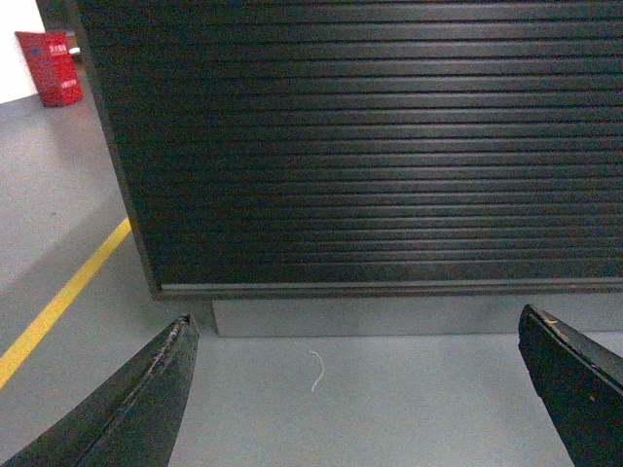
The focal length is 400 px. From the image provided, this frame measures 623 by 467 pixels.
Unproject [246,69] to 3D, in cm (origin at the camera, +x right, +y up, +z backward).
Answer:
(-10.6, 25.1, -56.7)

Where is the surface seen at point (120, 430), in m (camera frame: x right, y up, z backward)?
(-0.035, -0.033, -0.069)

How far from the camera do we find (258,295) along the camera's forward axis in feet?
2.457

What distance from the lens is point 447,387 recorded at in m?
0.758

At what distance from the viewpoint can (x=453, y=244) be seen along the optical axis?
69.6 centimetres

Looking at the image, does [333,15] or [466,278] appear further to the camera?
[466,278]

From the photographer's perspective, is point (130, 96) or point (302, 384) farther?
point (302, 384)

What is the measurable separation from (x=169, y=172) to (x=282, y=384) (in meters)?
0.446

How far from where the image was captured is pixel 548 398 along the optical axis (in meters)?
0.089

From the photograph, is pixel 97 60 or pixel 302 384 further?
pixel 302 384

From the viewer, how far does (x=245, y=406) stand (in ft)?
2.375

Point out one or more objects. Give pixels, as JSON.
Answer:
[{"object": "thread", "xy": [319, 370]}, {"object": "red crate", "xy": [50, 68]}]

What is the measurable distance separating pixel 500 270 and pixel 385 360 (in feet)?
0.956

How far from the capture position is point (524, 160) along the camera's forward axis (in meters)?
0.624

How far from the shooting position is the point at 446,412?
0.711 meters

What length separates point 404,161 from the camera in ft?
2.047

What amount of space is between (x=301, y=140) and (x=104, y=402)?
57.6 cm

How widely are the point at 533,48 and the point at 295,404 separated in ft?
2.275
